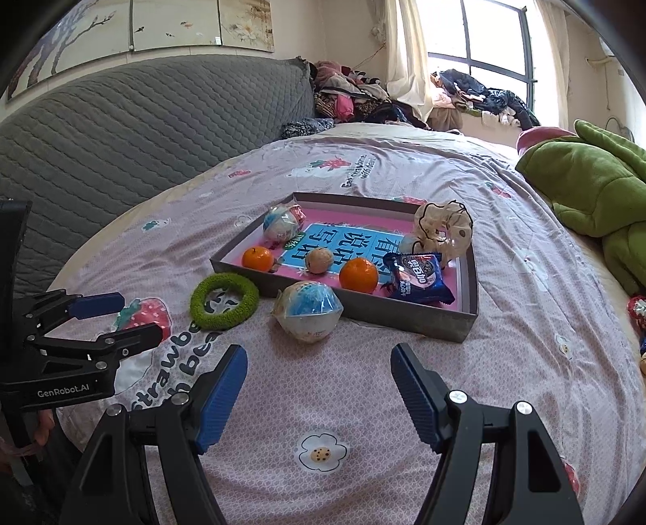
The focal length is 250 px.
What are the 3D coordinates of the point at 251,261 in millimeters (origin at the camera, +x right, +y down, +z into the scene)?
(-82, -25, 284)

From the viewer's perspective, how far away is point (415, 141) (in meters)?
0.950

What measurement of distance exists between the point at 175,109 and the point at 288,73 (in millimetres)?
986

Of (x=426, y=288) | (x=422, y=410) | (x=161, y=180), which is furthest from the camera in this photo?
(x=161, y=180)

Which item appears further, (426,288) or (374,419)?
(426,288)

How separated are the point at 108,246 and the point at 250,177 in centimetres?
41.4

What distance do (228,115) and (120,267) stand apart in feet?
2.978

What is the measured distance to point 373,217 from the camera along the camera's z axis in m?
0.393

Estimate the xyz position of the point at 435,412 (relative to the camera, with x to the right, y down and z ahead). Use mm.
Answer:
(38, 43, 68)

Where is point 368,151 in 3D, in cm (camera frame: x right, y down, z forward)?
(15.5, -42.5, 71.4)

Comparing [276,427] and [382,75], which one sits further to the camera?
[382,75]

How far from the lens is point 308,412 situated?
16.7 centimetres

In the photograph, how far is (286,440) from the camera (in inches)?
5.95

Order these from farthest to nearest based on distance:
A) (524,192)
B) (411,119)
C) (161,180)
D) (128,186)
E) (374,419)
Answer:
(411,119) → (161,180) → (128,186) → (524,192) → (374,419)

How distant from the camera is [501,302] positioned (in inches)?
8.92

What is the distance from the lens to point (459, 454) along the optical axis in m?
0.048

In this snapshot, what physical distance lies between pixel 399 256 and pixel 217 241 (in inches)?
11.01

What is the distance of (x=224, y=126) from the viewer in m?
0.879

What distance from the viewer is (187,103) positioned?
0.675m

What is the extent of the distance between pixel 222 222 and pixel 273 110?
1.141 metres

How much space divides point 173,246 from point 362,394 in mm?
388

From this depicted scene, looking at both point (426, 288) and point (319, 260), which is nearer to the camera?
point (426, 288)

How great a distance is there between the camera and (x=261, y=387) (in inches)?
7.27
